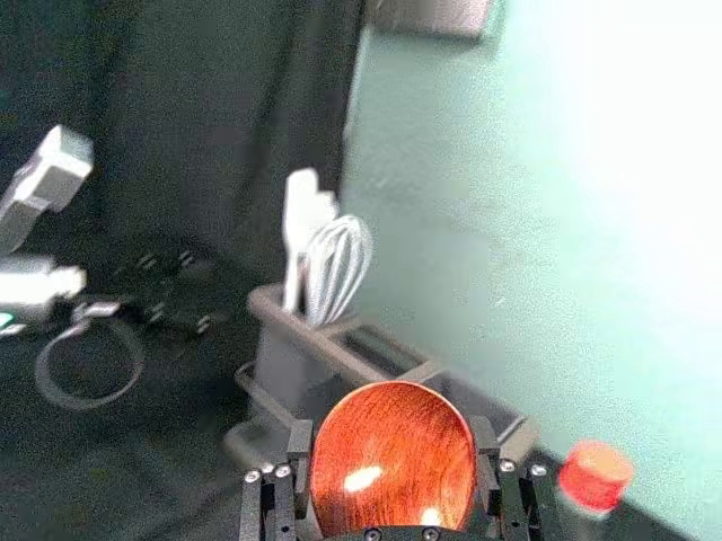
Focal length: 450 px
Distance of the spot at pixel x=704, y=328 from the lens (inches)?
25.0 in

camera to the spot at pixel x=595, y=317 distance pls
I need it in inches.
28.7 in

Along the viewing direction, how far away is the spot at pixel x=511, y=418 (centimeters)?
28.0 cm

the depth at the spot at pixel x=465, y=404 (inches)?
12.0 in

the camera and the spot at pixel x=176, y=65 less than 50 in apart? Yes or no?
yes

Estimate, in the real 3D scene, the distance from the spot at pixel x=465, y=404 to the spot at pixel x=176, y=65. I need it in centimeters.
72.9 cm

